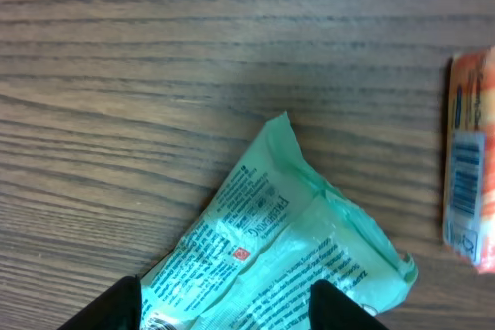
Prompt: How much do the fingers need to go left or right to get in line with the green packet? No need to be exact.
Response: Right 19mm.

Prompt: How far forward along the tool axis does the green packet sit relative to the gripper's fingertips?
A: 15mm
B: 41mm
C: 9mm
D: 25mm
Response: D: 25mm

